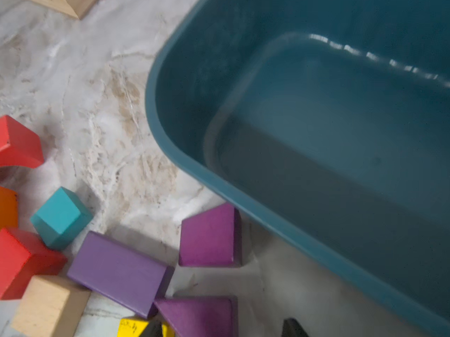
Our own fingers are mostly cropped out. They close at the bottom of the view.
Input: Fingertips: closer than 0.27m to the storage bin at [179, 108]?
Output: yes
